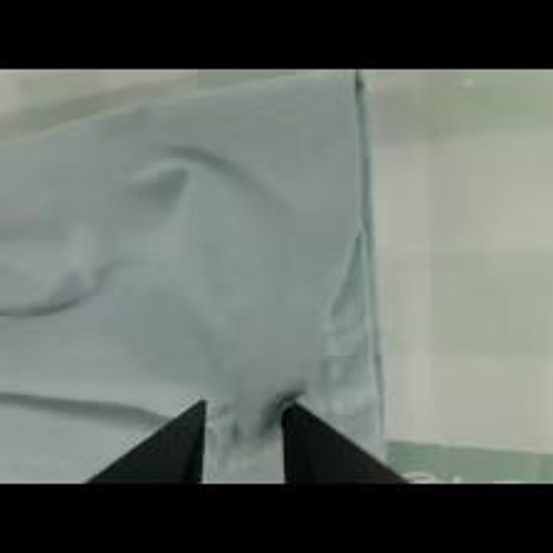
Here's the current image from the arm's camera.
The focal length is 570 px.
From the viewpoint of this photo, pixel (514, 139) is 0.19 m away.
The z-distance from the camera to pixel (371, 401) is 0.22 m.
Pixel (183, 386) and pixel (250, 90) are 0.12 m apart.
